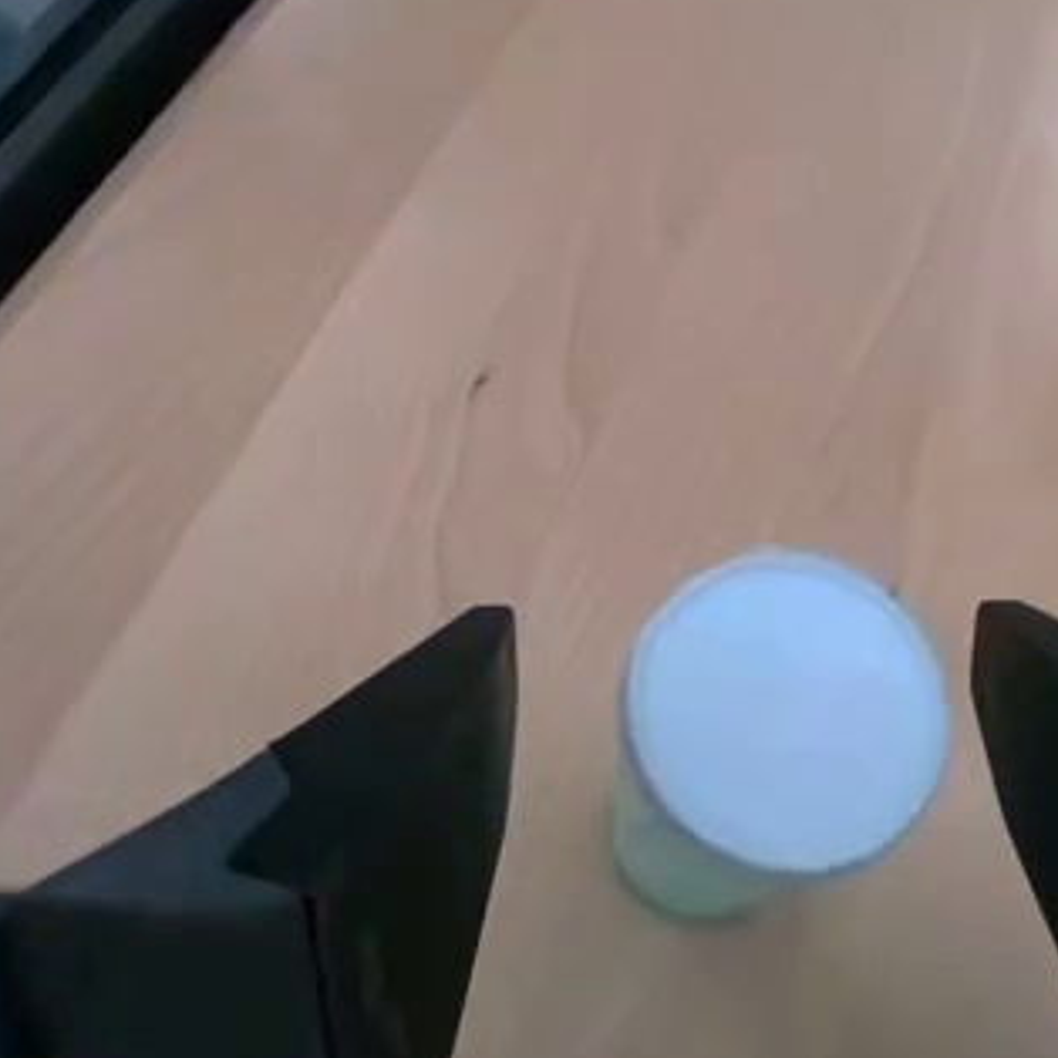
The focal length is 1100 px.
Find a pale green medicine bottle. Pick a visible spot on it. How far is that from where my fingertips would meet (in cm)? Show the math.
Where the fingertips would meet: pixel (768, 659), depth ≈ 10.9 cm
Pale green medicine bottle: pixel (766, 753), depth ≈ 8.6 cm
Ahead = object depth − fingertip depth = 8.6 − 10.9 = -2.3 cm
Right of the fingertips ≈ -0.2 cm
Down from the fingertips ≈ 0.3 cm
Total distance = √(ahead² + right² + down²) = √((-2.3)² + (-0.2)² + 0.3²) = 2.3 cm
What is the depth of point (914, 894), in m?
0.14
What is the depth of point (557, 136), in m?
0.20
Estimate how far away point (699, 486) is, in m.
0.17
